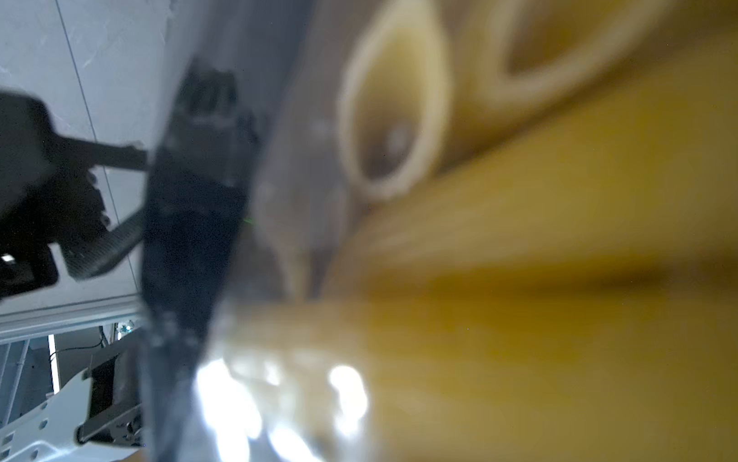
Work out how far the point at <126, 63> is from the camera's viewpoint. 36.6 centimeters
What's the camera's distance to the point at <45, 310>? 50.6 centimeters
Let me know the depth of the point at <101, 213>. 16.2 centimeters
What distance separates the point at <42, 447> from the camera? 22.9 centimeters
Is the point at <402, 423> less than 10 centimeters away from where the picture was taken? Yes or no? Yes
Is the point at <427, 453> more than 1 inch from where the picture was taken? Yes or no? Yes
